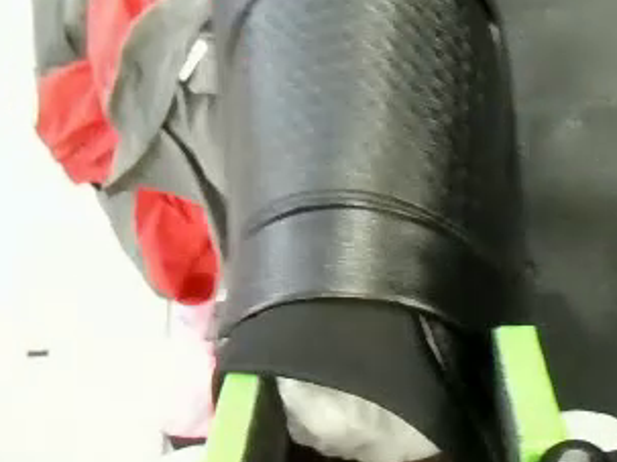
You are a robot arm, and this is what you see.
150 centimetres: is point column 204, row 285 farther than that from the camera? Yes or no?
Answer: no
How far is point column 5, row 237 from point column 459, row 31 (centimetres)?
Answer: About 194 centimetres apart.
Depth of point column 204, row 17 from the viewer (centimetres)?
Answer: 52 centimetres from the camera.
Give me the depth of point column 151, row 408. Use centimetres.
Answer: The depth is 155 centimetres.
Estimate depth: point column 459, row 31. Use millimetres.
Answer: 186 millimetres or so.
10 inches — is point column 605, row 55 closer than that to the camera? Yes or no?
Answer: yes
